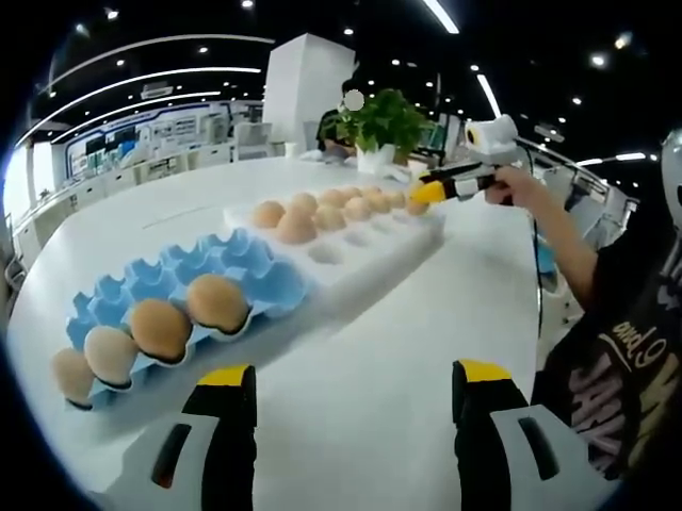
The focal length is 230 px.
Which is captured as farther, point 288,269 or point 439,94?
point 439,94

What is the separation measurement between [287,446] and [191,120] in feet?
19.29

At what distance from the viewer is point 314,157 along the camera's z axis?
968 millimetres

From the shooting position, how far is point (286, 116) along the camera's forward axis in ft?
8.74

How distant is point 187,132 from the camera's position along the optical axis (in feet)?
11.56

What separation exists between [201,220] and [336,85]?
11.641 ft

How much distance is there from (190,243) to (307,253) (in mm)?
194

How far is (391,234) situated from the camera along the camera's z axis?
27.3 cm

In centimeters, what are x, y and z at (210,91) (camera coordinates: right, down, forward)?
(-317.8, -389.1, 335.1)

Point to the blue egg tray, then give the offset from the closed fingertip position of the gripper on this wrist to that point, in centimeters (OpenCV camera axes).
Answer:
(181, 279), offset (-13.8, -3.4, 2.8)

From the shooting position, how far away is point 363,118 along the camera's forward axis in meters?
0.63

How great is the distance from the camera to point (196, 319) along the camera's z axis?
114 mm

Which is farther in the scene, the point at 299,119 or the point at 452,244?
the point at 299,119

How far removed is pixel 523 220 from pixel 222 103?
19.218ft

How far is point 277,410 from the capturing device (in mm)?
111

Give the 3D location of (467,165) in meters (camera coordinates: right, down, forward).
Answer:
(0.191, -0.152, 0.304)

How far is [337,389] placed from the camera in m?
0.13

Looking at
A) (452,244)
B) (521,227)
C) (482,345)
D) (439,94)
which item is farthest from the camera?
(439,94)
